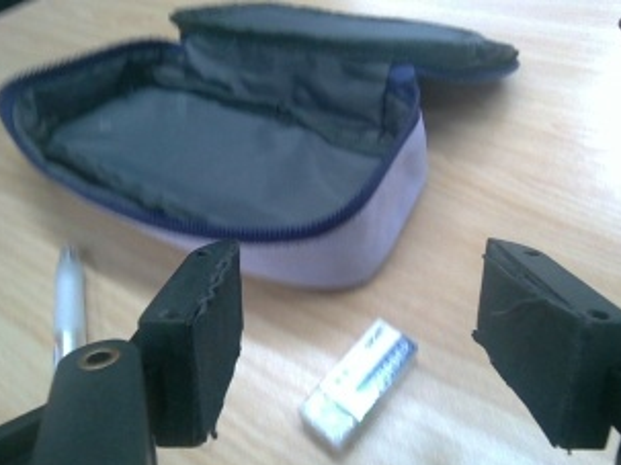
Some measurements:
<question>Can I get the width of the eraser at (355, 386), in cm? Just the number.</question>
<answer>1.8</answer>
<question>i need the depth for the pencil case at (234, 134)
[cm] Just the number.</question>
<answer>25.1</answer>
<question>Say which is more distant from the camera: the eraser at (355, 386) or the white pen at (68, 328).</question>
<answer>white pen</answer>
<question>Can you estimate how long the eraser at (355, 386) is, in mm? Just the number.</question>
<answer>44</answer>
